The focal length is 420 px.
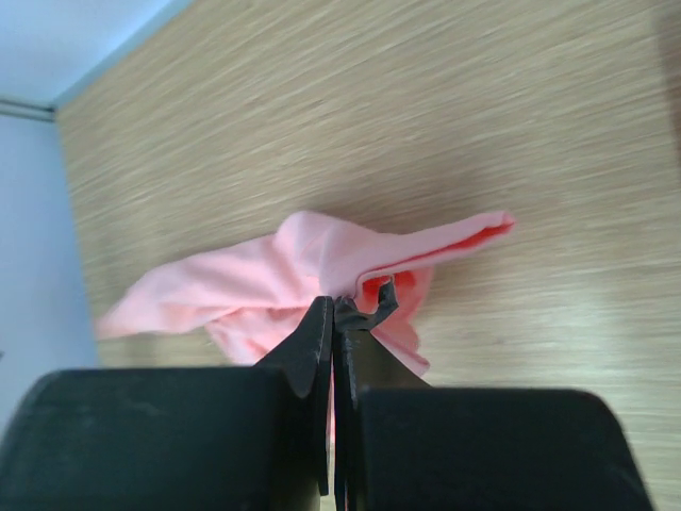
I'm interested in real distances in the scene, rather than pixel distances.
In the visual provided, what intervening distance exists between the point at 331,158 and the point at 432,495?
41.9cm

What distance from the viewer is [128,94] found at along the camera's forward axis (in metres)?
0.622

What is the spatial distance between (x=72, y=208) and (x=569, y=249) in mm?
794

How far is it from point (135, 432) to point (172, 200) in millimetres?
601

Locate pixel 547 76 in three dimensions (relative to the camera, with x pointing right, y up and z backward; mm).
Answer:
(157, 137, -316)

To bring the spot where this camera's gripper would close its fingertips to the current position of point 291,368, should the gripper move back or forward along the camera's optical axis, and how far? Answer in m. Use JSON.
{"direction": "back", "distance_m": 0.067}

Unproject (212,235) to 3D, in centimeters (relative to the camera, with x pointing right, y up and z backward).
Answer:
(-16.9, 2.5, -54.3)

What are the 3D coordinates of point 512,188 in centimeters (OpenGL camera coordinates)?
(13.9, 5.4, -33.8)

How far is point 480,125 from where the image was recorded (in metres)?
0.347

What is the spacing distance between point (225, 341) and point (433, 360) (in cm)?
25.6

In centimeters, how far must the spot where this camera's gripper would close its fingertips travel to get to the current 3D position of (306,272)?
25.3

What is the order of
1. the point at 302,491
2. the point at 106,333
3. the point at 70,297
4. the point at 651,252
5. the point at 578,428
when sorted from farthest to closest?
the point at 70,297
the point at 106,333
the point at 651,252
the point at 302,491
the point at 578,428

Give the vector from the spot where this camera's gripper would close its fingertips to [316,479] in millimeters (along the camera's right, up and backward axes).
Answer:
(-2, -20, 80)

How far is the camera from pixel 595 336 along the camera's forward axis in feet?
1.031

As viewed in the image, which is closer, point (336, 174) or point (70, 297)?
point (336, 174)

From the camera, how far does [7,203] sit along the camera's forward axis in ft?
2.405

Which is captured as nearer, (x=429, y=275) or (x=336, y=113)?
(x=429, y=275)

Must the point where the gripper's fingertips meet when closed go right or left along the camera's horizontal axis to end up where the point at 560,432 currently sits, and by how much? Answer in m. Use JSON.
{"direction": "right", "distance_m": 0.019}

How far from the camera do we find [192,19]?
0.529 metres

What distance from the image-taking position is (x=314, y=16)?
1.403 feet

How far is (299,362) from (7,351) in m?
0.843

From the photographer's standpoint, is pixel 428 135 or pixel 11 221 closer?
pixel 428 135

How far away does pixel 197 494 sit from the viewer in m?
0.029

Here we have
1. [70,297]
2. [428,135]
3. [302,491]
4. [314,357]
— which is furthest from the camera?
[70,297]

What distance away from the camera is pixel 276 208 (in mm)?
479

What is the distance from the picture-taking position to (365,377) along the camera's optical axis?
0.077 m

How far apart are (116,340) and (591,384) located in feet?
2.275
